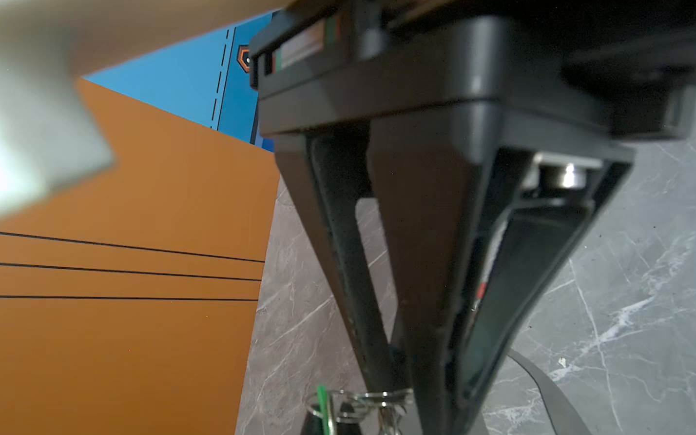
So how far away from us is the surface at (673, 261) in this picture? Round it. ~11 inches.
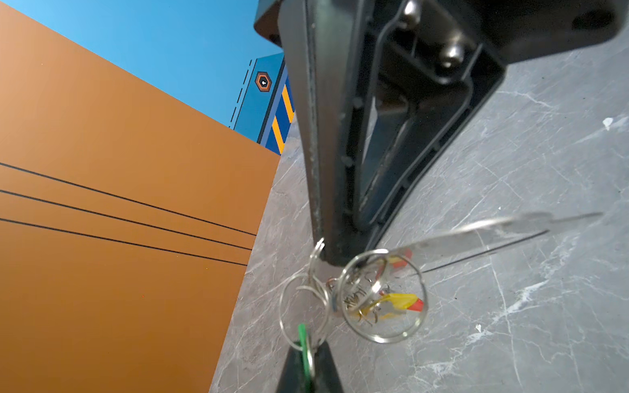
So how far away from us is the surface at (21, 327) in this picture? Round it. ~16 inches.
